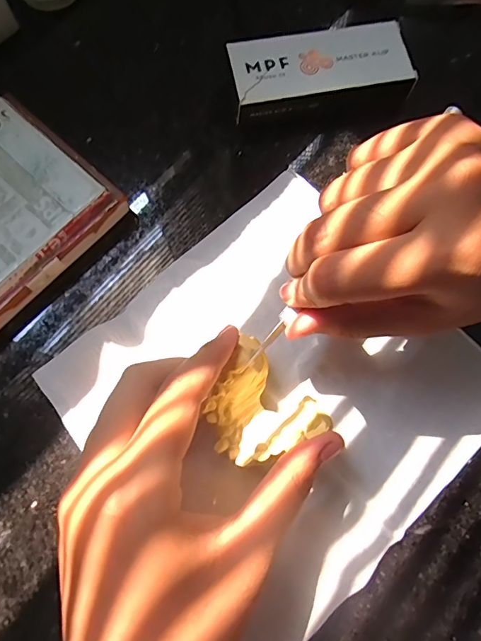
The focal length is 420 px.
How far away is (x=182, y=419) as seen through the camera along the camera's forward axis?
0.149 metres

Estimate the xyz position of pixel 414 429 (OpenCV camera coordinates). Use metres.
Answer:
(0.085, 0.053, 0.204)

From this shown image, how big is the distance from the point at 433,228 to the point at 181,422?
0.105m

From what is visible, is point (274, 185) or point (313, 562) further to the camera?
point (274, 185)

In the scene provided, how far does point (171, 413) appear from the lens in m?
0.149

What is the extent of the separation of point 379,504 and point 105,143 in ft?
0.792

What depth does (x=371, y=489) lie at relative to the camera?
19.6cm

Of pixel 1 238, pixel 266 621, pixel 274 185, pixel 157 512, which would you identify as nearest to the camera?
pixel 157 512

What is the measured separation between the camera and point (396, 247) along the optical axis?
5.26 inches

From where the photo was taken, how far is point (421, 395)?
210 millimetres

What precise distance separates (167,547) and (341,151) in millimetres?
220

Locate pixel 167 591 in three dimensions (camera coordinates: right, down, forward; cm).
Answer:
(-2.2, 8.3, 13.0)

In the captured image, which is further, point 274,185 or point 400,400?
point 274,185

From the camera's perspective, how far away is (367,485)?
196 millimetres

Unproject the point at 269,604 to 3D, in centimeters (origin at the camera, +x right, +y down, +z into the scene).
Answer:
(1.3, 12.5, 18.6)

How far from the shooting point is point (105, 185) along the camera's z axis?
0.719 feet

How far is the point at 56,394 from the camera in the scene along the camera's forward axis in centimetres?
20.7

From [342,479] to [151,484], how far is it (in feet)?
0.327

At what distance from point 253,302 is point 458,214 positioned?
11.1 cm

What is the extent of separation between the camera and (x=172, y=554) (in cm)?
13.3

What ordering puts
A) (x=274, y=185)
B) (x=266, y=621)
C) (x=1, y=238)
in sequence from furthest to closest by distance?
1. (x=274, y=185)
2. (x=1, y=238)
3. (x=266, y=621)

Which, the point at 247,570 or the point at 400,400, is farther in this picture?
the point at 400,400
